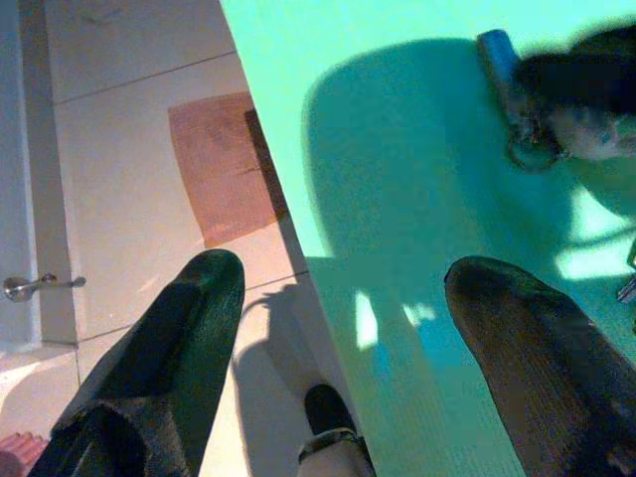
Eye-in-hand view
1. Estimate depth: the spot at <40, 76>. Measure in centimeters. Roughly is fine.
89 cm
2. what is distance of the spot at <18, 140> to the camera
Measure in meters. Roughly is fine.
0.78 m
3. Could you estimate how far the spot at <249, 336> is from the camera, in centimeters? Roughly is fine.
77 cm
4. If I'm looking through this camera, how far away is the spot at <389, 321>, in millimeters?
169 mm
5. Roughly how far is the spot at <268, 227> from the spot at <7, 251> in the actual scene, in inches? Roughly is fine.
18 in
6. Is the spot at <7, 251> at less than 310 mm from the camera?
no
